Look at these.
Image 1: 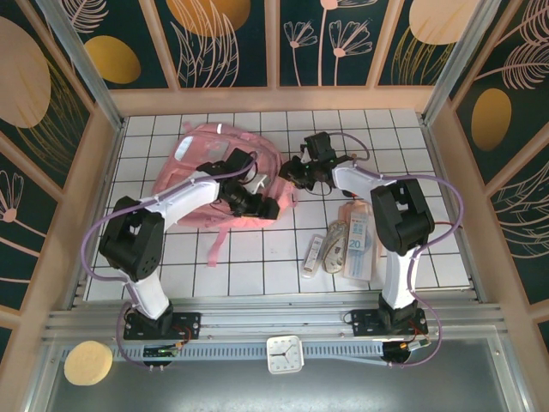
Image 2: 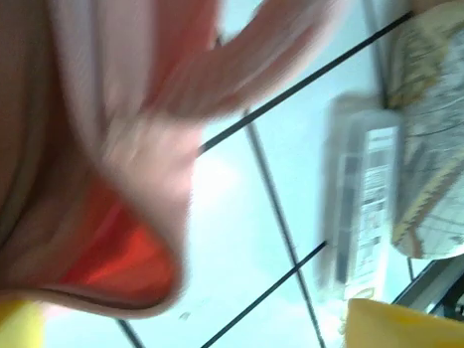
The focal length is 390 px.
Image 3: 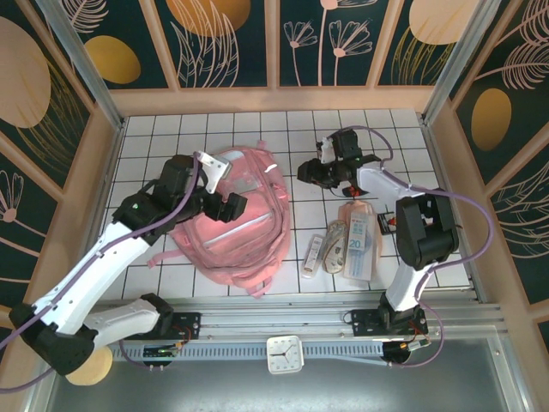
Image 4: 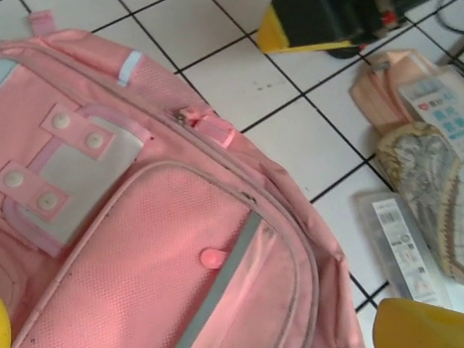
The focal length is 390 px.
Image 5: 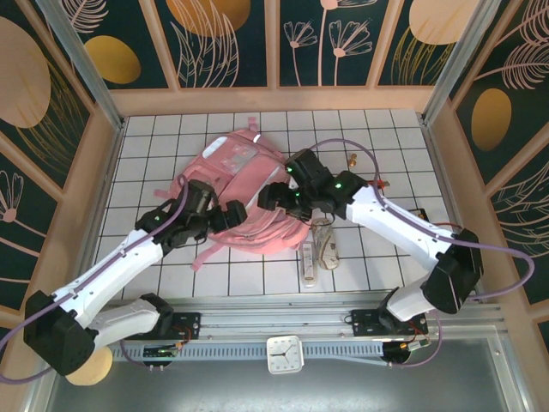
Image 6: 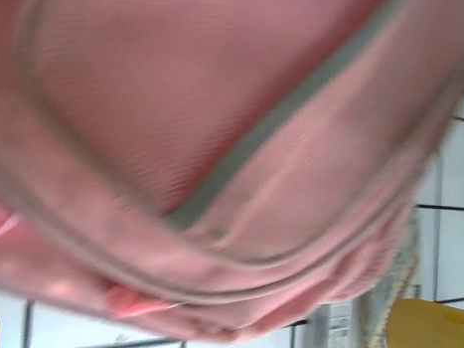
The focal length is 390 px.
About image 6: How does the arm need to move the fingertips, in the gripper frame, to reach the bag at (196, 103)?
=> right: 0.003 m, up: 0.032 m, forward: 0.071 m
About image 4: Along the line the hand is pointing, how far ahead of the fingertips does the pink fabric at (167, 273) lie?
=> 0.146 m
